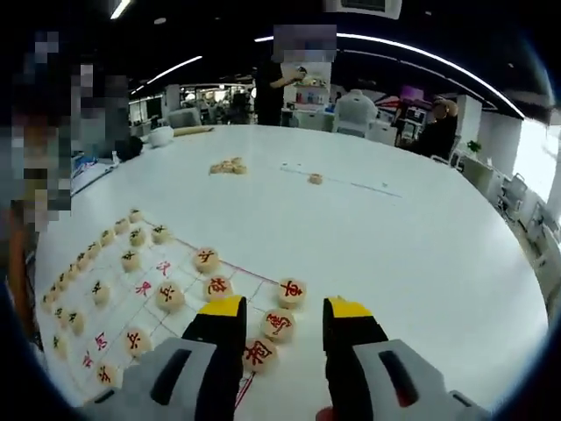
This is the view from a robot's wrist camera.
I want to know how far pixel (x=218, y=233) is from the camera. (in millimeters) It's roughly 225 mm from the lens.
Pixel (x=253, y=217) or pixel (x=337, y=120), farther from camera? Farther: pixel (x=337, y=120)
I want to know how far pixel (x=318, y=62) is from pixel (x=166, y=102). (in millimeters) The distance is about 4333 mm.
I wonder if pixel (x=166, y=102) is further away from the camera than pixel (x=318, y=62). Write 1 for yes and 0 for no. 1
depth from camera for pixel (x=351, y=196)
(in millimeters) Somewhere near 312 mm.
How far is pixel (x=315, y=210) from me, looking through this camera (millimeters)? I'd estimate 276 mm.
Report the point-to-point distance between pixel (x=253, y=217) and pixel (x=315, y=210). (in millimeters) 91 mm or so.
